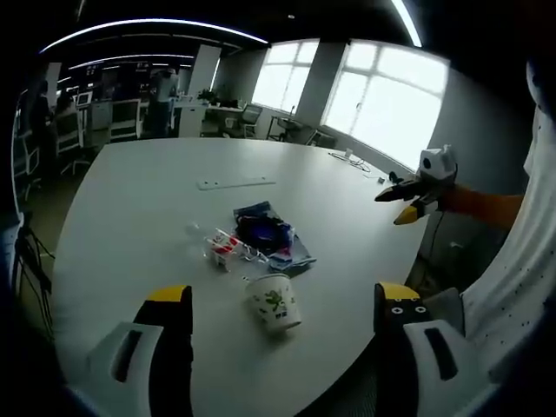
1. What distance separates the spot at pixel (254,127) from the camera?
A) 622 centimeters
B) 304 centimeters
B) 304 centimeters
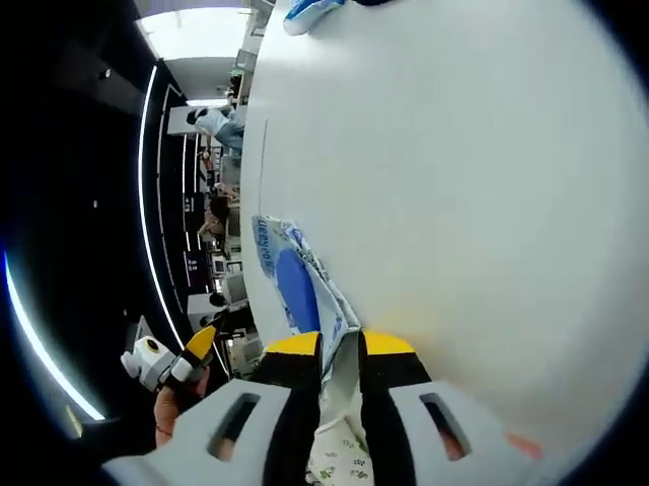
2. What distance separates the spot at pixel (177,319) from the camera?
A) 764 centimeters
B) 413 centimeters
B) 413 centimeters
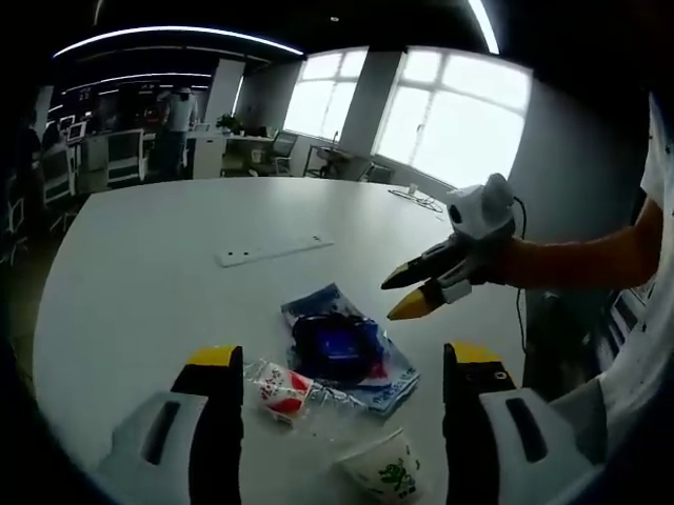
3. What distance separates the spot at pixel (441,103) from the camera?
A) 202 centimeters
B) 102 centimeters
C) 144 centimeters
A) 202 centimeters
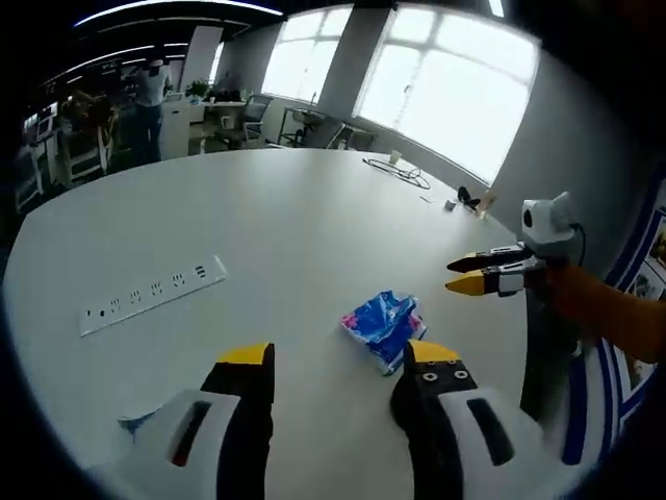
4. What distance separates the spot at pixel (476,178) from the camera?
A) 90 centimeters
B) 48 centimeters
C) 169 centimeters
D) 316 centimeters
C) 169 centimeters
